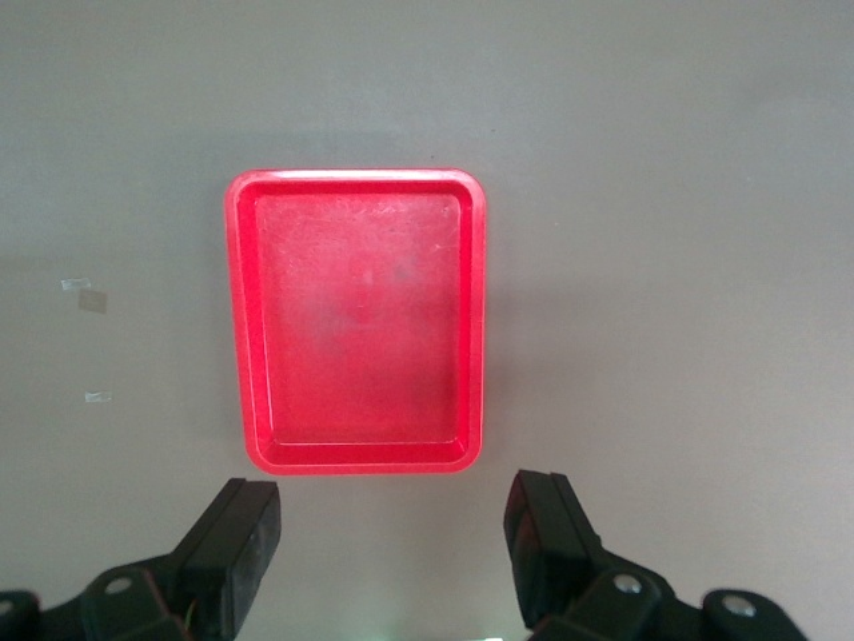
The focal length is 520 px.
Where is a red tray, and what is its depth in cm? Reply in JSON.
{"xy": [356, 267], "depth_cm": 56.1}
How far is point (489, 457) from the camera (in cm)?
61.3
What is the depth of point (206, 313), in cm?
57.2
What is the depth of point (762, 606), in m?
0.125
